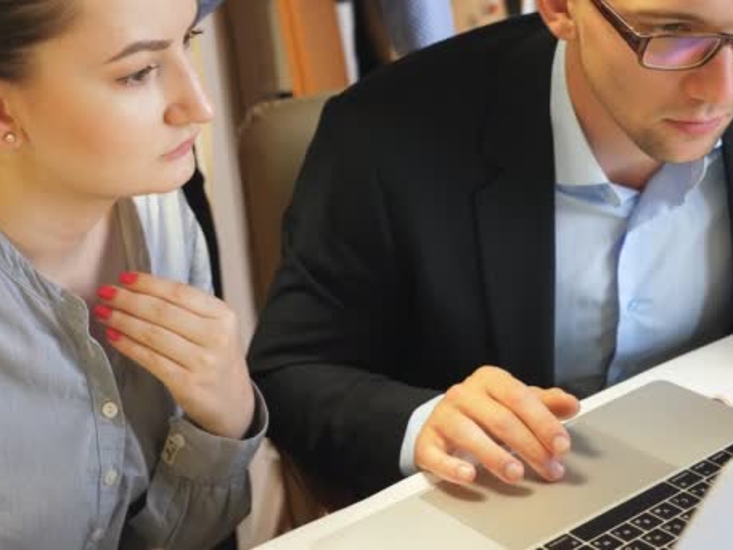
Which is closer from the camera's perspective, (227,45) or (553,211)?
(553,211)

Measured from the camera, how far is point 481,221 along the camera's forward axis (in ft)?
3.52

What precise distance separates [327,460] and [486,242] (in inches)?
11.4

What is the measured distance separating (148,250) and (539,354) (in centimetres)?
44

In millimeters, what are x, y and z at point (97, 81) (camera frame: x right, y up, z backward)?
(-214, 154, -793)

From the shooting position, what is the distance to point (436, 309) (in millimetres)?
1113

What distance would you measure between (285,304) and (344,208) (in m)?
0.13

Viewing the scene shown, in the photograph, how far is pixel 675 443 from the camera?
0.86 m

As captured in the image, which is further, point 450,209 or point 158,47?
point 450,209

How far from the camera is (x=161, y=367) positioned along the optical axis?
908mm

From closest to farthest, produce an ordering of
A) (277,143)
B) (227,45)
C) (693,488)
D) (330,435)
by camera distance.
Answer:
(693,488) < (330,435) < (277,143) < (227,45)

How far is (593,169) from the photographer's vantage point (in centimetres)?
108

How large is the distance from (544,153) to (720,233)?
0.25 metres

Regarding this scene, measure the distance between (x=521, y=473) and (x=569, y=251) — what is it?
1.19 feet

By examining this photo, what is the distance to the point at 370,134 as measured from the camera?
43.7 inches

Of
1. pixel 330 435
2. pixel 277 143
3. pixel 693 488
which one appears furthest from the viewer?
pixel 277 143

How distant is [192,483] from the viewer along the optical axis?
1000 mm

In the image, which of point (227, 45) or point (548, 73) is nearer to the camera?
point (548, 73)

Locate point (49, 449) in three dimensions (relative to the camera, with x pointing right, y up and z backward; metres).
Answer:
(-0.29, -0.16, -0.91)

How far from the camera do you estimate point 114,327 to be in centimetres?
90

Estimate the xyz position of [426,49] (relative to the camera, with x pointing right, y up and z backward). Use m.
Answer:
(0.07, 0.27, -1.18)

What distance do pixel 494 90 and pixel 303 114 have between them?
11.1 inches

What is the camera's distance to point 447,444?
883 millimetres
